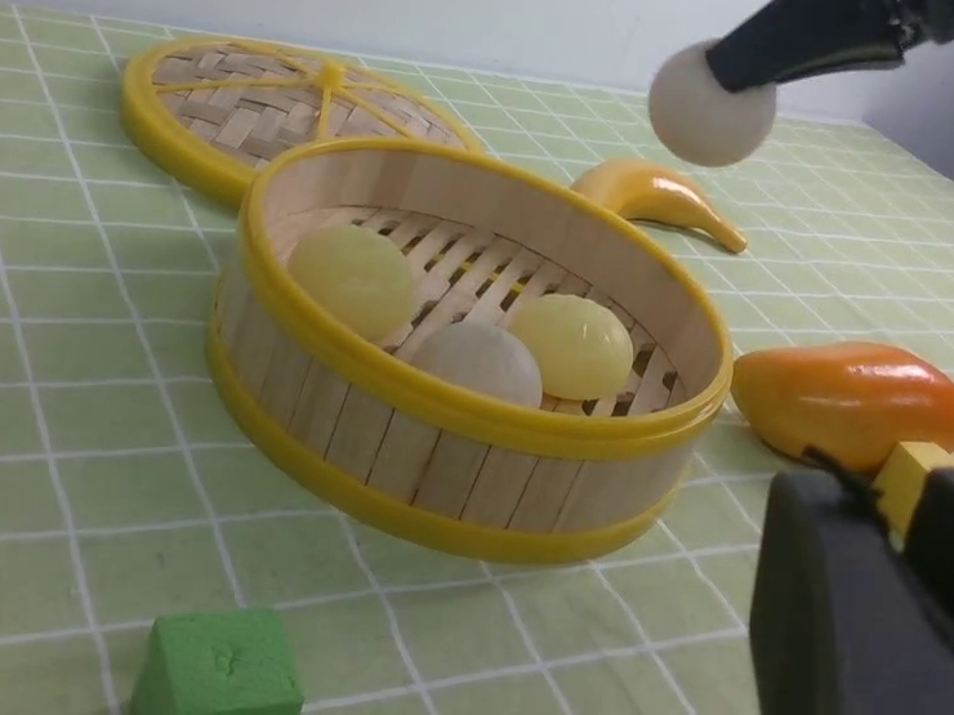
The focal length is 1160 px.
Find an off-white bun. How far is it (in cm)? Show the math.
Pixel: (709, 124)
Edge pixels: (658, 71), (758, 146)
Size in pixels = sqrt((758 - 658)^2 + (146 - 71)^2) = 125 px
Actual size: about 5.5 cm
Distance from the camera = focal length * actual size / size in pixels = 1160 * 5.5 / 125 = 51.0 cm
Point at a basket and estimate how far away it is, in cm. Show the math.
Pixel: (515, 485)
Edge pixels: (232, 258), (690, 450)
Size in pixels = sqrt((690 - 232)^2 + (450 - 258)^2) = 497 px
Actual size: about 19.3 cm
Distance from the camera = focal length * actual size / size in pixels = 1160 * 19.3 / 497 = 45.0 cm
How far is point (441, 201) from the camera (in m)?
0.59
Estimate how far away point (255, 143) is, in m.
0.62
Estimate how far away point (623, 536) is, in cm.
46.0
